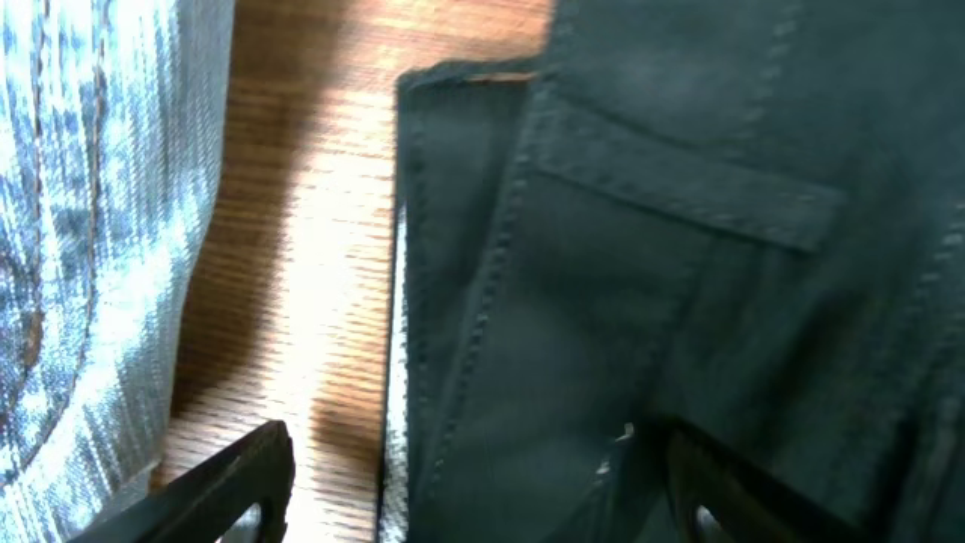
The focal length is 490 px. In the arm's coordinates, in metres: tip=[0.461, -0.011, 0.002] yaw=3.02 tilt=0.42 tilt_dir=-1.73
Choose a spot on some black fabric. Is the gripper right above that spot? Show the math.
Black fabric: pixel (685, 202)
Where the gripper would land: (478, 432)
Gap right in the image ~ 0.042 m
Gap up in the image ~ 0.047 m
Image right, in the arm's axes = (cos(yaw), sin(yaw)) = (cos(3.02), sin(3.02)) = (-0.993, 0.121)
Image up, in the arm's axes = (-sin(yaw), cos(yaw)) = (-0.121, -0.993)
Move = gap right * image right + gap up * image up = 0.042 * (-0.993, 0.121) + 0.047 * (-0.121, -0.993) = (-0.047, -0.042) m
Target = tip + move = (0.461, -0.011) + (-0.047, -0.042) = (0.414, -0.053) m
Distance to move = sqrt((-0.047)**2 + (-0.042)**2) = 0.063 m
Lined up (within 0.02 m)? 0.063 >= 0.02, so no
